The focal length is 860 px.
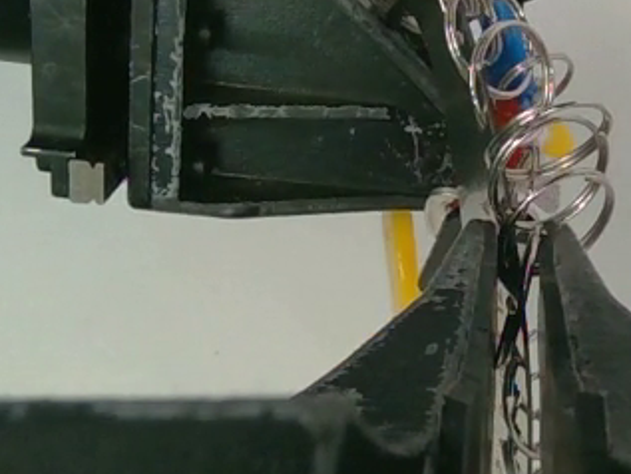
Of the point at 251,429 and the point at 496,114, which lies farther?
the point at 496,114

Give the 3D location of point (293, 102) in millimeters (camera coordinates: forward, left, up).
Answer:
(186, 4, 28)

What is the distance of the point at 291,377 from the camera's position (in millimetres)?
409

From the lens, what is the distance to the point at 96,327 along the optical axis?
1.348ft

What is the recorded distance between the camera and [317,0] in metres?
0.173

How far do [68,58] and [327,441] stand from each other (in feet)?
0.512

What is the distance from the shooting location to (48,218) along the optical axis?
16.80 inches

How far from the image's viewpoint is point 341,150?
0.189m

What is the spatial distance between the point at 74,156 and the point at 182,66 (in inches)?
1.09

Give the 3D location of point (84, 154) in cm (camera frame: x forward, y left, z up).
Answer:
(18.7, 4.5, 1.7)

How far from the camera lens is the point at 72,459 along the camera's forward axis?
0.037 meters

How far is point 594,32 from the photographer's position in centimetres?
49.6

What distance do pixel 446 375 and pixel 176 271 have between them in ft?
1.133

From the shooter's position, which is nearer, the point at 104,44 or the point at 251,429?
the point at 251,429

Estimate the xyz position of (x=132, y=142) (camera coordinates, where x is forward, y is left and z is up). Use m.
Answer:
(0.187, 0.036, 0.020)

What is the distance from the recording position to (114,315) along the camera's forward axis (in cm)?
41.3

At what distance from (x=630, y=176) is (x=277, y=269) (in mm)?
201

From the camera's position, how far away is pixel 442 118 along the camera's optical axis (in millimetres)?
182

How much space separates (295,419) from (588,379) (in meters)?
0.051
